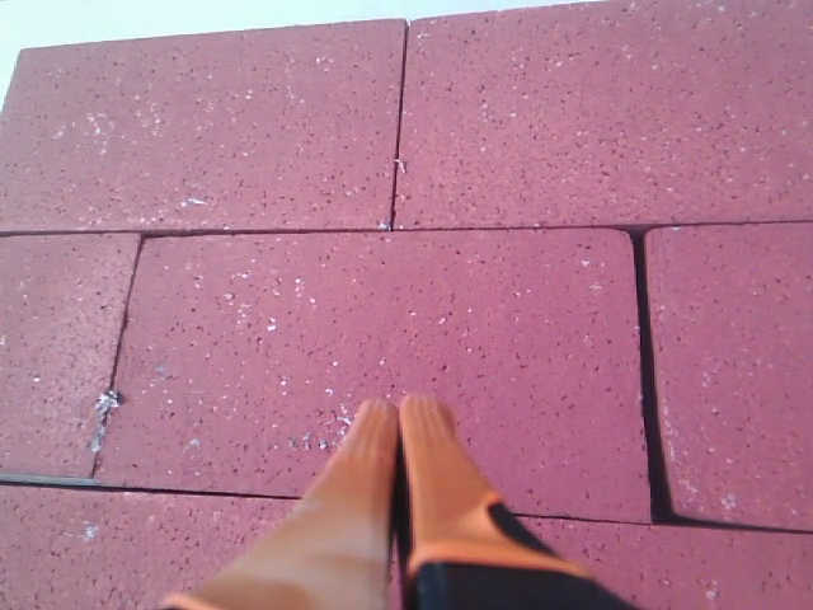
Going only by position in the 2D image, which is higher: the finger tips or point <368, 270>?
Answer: point <368, 270>
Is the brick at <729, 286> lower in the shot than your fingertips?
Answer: no
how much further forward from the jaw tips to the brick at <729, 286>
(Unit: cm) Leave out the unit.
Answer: 13.3
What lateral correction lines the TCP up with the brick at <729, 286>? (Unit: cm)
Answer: right 13.3
